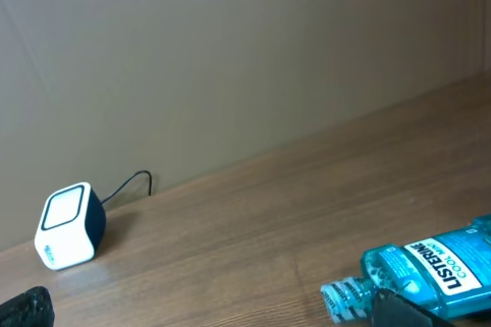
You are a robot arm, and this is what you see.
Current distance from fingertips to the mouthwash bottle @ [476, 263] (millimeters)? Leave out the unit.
237

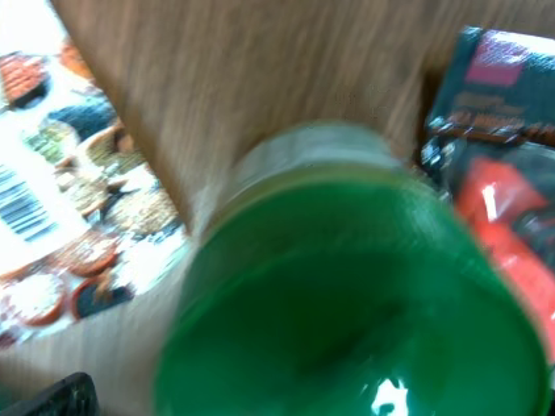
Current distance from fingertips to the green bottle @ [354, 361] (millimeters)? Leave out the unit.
36

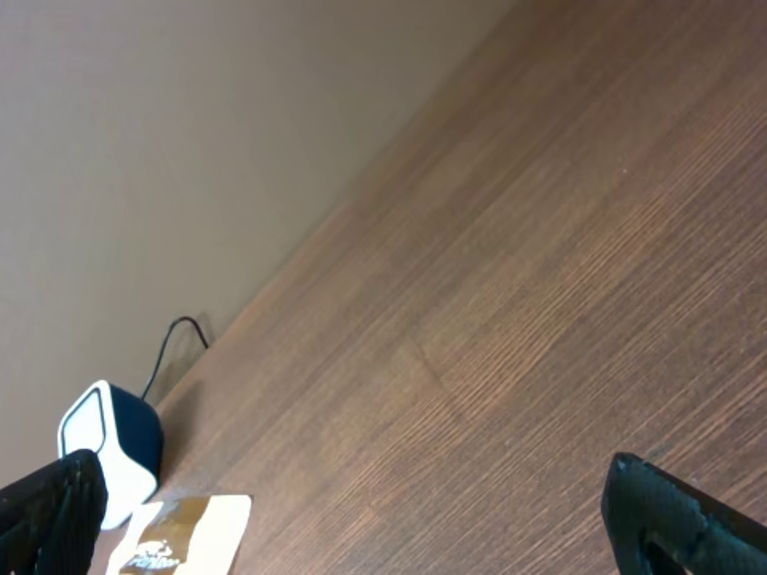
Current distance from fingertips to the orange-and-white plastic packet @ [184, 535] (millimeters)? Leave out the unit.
389

